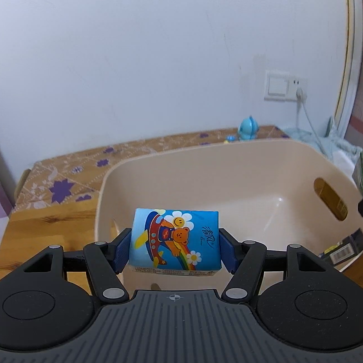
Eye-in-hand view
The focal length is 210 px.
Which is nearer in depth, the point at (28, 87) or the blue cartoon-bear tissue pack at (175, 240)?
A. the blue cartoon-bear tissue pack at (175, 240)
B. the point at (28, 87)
A.
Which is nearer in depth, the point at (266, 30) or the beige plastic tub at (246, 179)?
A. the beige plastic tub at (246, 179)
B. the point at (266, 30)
A.
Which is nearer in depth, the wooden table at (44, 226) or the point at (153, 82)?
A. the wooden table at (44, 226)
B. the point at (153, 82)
A.
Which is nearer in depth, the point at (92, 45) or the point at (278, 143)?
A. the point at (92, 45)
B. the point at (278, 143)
B.
